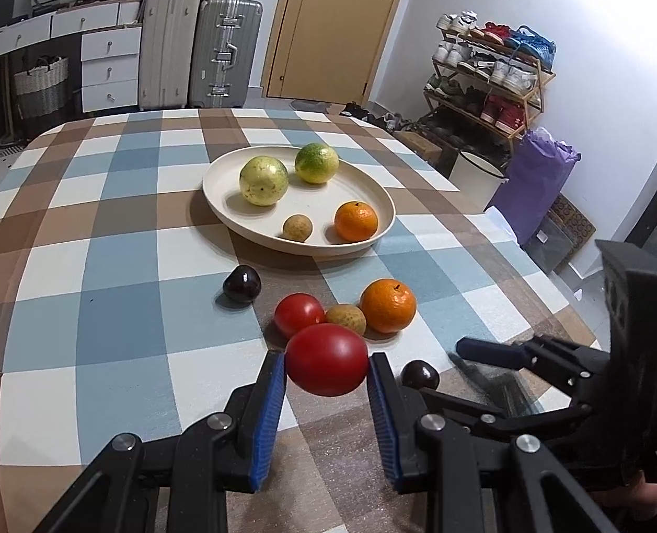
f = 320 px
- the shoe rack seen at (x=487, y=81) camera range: 1.3 metres
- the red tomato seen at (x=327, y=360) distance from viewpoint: 0.1 metres
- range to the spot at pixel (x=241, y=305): 0.2 metres
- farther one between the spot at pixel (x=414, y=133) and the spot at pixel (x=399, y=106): The spot at pixel (x=399, y=106)
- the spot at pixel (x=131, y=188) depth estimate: 0.3 metres
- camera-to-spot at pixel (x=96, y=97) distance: 1.3 metres
